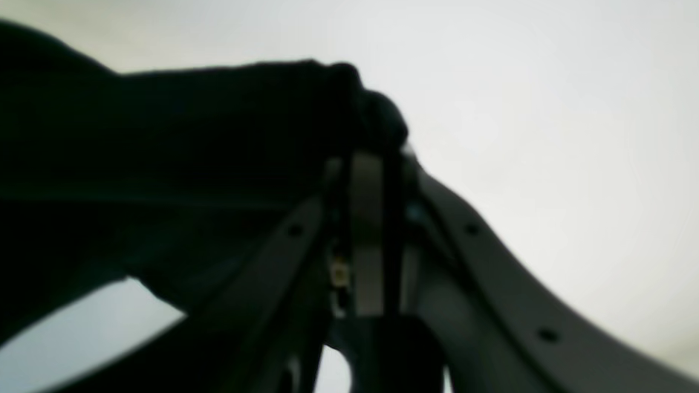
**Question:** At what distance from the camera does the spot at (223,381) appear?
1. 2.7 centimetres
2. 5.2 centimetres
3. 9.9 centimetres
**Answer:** 2. 5.2 centimetres

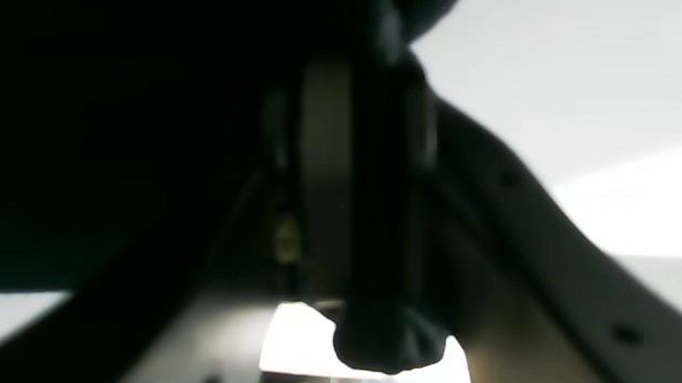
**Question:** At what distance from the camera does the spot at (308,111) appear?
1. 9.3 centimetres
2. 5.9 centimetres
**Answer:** 1. 9.3 centimetres

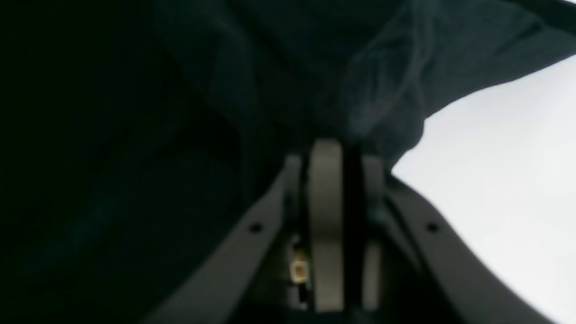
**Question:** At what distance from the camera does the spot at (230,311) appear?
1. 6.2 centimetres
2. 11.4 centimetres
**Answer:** 1. 6.2 centimetres

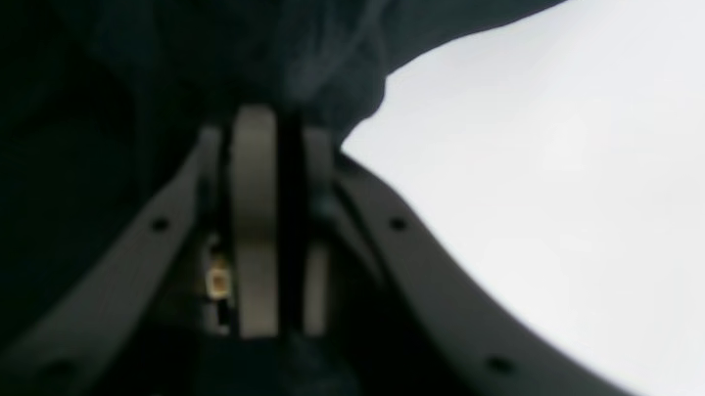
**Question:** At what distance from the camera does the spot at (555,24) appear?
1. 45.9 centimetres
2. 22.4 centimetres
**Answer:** 2. 22.4 centimetres

